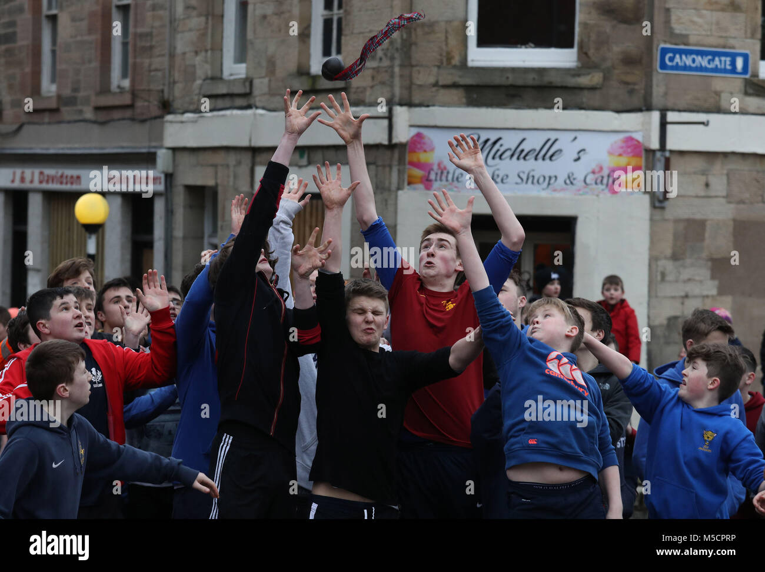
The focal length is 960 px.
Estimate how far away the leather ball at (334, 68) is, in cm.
576.8
